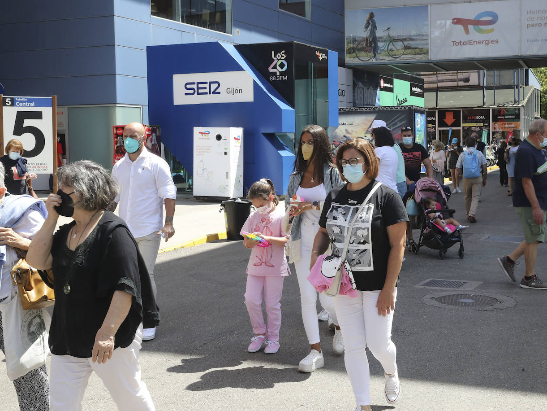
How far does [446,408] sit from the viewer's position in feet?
14.7

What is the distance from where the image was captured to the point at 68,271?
326 cm

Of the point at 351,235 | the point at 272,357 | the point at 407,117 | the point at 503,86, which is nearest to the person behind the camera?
the point at 351,235

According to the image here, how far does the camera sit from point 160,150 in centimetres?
2087

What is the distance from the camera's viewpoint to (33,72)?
22017 millimetres

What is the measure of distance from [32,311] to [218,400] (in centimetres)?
163

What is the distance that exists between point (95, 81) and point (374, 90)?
62.3 feet

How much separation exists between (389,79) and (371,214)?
111 feet

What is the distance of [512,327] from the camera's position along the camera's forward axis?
6.30 meters

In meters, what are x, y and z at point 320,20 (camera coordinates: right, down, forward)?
(2.35, -9.22, 32.23)

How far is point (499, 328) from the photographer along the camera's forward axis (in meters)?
6.28

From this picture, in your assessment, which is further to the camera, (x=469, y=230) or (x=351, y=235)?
(x=469, y=230)

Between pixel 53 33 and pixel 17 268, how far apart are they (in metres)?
19.9

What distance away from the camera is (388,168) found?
816 centimetres

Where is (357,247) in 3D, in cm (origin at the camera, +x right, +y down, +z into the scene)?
(53, 27, 406)

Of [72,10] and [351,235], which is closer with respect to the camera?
[351,235]

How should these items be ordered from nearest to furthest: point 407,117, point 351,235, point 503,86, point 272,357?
point 351,235
point 272,357
point 407,117
point 503,86

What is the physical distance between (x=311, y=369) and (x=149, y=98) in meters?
16.9

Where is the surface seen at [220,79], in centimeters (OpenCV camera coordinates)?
(-163, -385, 1975)

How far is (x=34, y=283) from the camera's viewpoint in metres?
3.62

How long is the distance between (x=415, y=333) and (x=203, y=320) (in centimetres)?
222

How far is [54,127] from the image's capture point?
32.3 feet

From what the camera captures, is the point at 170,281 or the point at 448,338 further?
the point at 170,281
